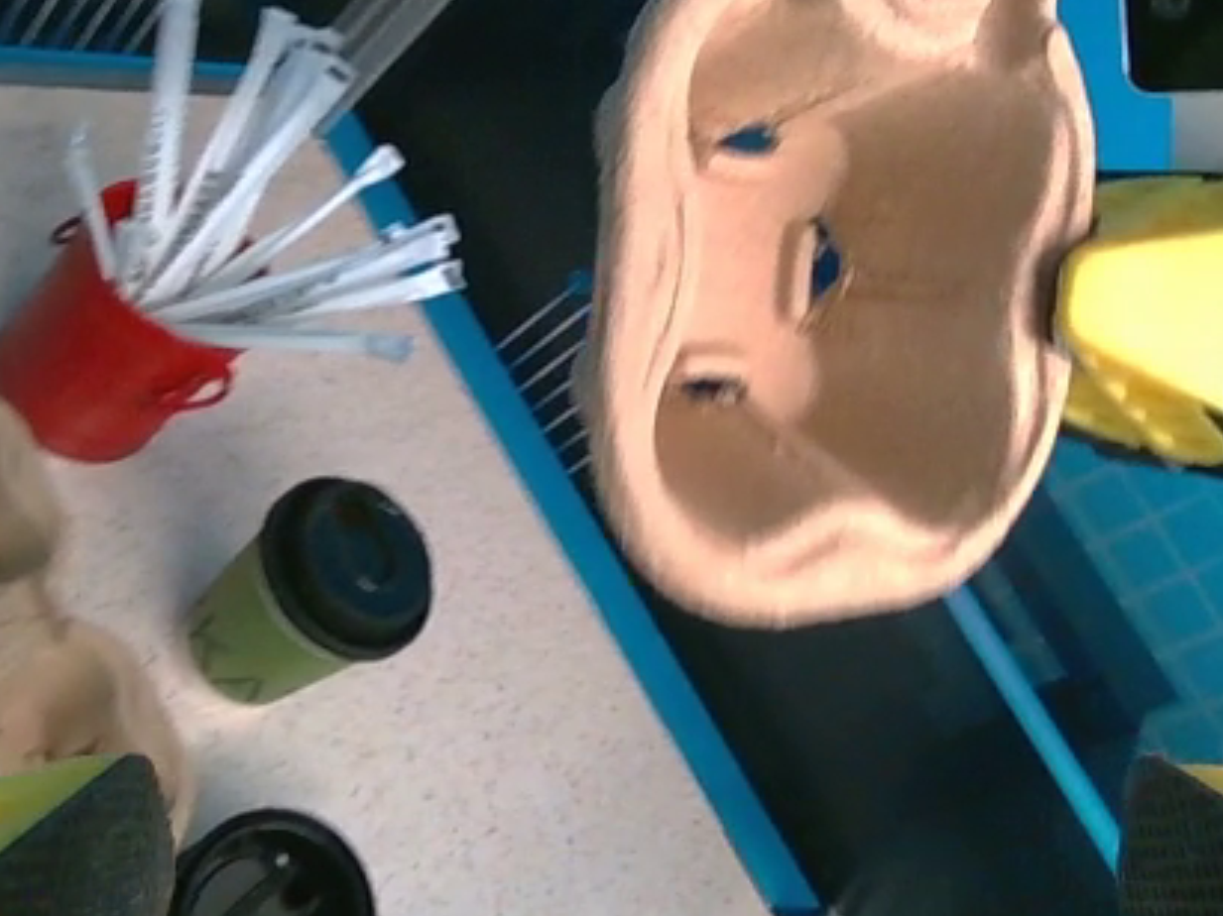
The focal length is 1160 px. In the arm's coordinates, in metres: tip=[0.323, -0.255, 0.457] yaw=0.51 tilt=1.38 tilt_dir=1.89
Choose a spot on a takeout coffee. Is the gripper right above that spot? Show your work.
Takeout coffee: pixel (307, 587)
Going straight down, the gripper lands: below the picture
Error right in the picture ≈ 0.113 m
Error up in the picture ≈ 0.262 m
Picture right, in the arm's axes = (cos(yaw), sin(yaw)) = (cos(0.51), sin(0.51)) = (0.873, 0.488)
Picture up, in the arm's axes = (-sin(yaw), cos(yaw)) = (-0.488, 0.873)
Move = error right × picture right + error up × picture up = 0.113 × (0.873, 0.488) + 0.262 × (-0.488, 0.873) = (-0.029, 0.284) m
New position = tip + move = (0.323, -0.255) + (-0.029, 0.284) = (0.294, 0.029) m
Distance to move = √((-0.029)² + 0.284²) = 0.285 m
Lined up (within 0.02 m)? 0.285 ≥ 0.02, so no
